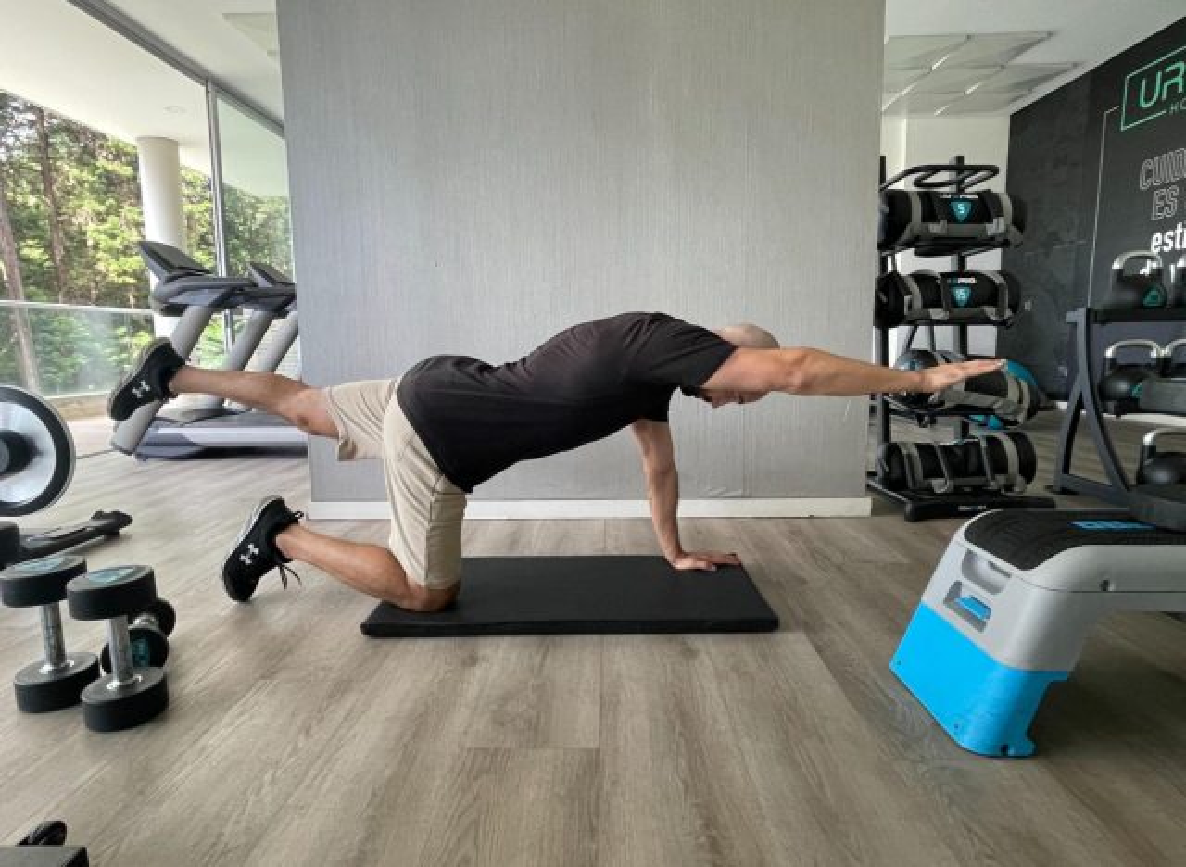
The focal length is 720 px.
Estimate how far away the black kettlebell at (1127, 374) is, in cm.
310.9
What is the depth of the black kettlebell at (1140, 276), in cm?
306.8
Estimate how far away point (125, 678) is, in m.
1.438
